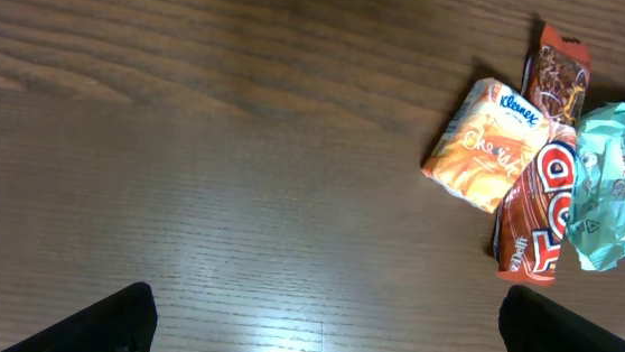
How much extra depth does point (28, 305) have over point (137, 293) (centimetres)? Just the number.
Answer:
14.8
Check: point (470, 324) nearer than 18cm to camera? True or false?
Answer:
false
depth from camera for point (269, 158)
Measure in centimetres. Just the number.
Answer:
24.3
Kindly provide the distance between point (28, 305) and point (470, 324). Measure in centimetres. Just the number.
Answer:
31.0
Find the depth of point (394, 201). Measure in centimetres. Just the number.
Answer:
25.6
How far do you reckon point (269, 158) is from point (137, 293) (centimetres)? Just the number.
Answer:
15.7
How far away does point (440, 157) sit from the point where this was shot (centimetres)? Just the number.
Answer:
23.1
